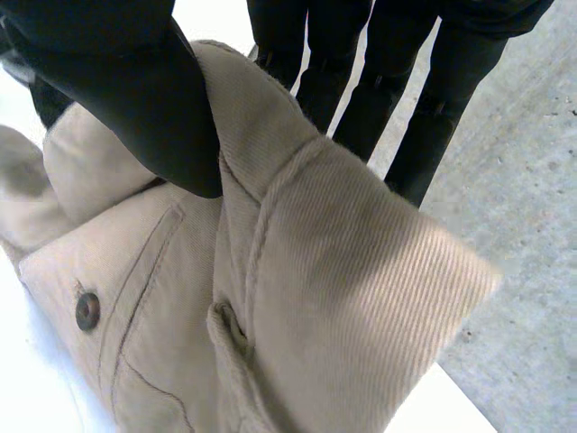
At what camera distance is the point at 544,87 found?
1.748 ft

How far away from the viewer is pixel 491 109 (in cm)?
57.5

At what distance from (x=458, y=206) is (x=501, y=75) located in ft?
0.72

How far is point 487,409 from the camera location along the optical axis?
1.859ft

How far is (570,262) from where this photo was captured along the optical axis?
0.51 m

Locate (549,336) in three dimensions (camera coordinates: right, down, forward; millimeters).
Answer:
(392, 182, 522)

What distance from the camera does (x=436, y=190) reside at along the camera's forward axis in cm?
62.5

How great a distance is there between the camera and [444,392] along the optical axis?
0.55m

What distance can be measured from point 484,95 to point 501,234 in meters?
0.23

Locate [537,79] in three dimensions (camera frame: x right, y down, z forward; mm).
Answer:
(386, -204, 538)

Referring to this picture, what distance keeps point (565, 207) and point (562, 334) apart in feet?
0.60

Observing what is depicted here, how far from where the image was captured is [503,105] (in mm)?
565

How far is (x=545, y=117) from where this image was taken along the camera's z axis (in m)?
0.53

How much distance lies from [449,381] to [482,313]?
128 millimetres

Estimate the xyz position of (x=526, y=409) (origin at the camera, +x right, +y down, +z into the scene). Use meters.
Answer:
(0.367, 0.298, 0.536)

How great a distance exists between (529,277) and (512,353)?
12.2 centimetres

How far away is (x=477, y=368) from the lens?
0.58 m
